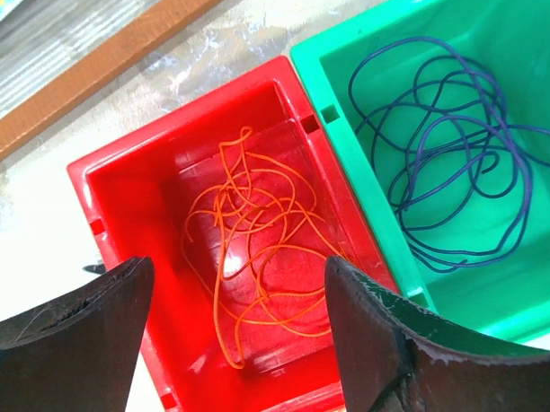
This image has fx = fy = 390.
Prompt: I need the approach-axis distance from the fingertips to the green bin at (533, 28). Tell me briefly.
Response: 9.8 centimetres more.

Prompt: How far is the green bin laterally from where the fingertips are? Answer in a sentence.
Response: It's 13.6 centimetres to the right.

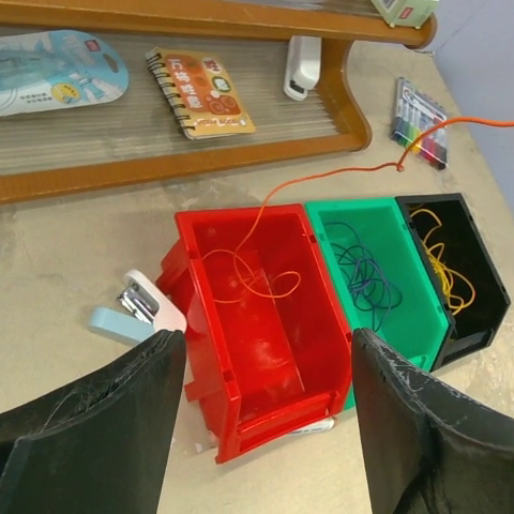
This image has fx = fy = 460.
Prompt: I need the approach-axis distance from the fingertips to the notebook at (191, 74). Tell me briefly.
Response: 37.2 centimetres more.

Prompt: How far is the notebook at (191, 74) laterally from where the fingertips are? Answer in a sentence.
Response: It's 9.3 centimetres to the left.

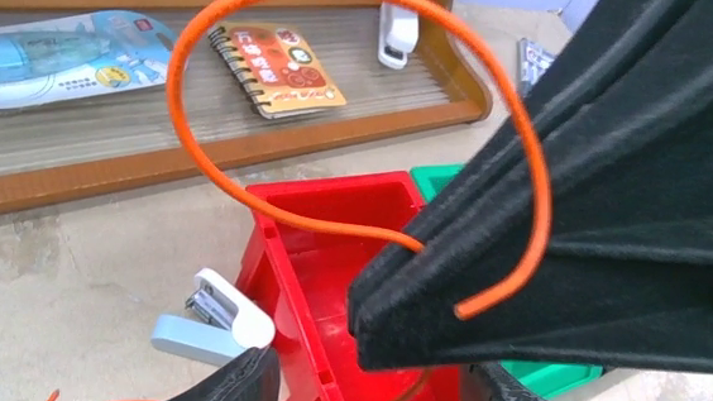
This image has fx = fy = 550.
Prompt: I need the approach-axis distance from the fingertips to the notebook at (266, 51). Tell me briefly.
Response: 36.5 centimetres more.

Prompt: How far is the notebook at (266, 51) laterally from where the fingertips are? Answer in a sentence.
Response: It's 10.2 centimetres to the left.

